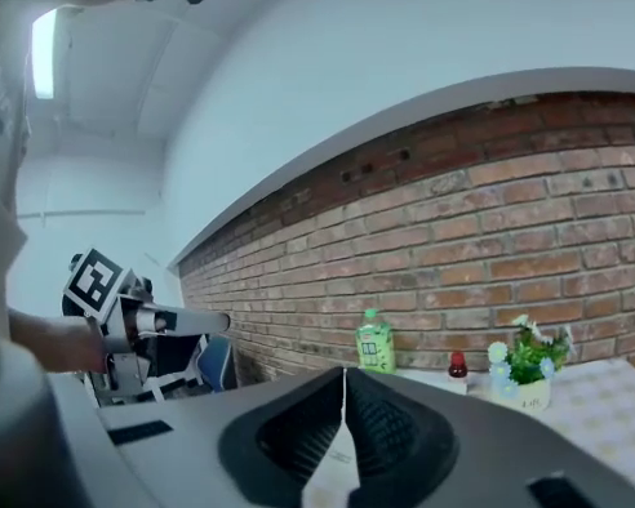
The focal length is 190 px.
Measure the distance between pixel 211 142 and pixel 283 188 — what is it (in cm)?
63.6

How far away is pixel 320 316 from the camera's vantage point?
2.249ft

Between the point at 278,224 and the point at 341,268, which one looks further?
the point at 278,224

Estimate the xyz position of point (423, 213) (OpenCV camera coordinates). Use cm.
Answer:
(27.3, -11.0, 45.5)

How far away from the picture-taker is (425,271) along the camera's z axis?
0.45 meters

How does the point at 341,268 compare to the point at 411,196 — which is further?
the point at 341,268

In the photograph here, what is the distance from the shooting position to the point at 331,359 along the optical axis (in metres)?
0.66

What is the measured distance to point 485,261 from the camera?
0.35m

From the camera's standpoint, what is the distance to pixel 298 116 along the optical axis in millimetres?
548

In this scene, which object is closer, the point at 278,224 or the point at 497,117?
the point at 497,117

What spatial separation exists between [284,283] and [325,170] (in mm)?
468

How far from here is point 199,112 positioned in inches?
49.21

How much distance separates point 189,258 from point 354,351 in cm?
179.6

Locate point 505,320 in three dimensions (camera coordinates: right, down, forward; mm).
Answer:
(439, 152, 316)

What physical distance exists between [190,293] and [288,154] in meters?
1.82

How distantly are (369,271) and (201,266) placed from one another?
1429mm

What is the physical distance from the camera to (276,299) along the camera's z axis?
2.779 feet

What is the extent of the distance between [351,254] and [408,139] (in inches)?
14.95

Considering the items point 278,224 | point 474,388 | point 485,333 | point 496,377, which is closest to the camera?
point 496,377

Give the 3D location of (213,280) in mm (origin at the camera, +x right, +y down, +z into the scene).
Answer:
(-746, 178, 1331)

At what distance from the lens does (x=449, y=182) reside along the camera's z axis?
41.0cm

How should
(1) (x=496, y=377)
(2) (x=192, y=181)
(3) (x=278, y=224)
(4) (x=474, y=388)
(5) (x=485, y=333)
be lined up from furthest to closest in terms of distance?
(2) (x=192, y=181), (3) (x=278, y=224), (5) (x=485, y=333), (4) (x=474, y=388), (1) (x=496, y=377)

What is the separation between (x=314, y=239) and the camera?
2.296 feet
